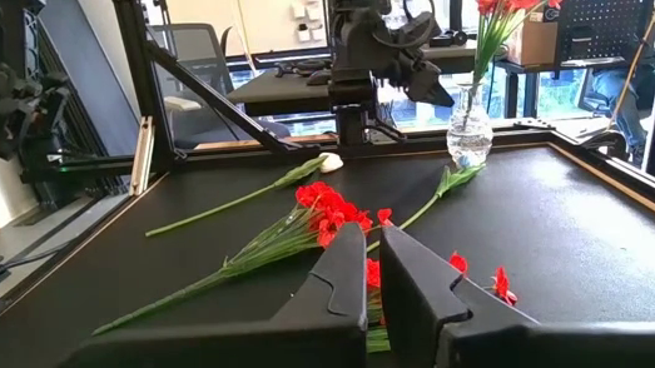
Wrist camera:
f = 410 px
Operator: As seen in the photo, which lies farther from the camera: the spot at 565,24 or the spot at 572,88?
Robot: spot at 572,88
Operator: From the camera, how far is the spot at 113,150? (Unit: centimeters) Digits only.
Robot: 282
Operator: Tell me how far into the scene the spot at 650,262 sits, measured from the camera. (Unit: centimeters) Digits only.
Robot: 38
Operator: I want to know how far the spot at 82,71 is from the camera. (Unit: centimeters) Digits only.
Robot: 279
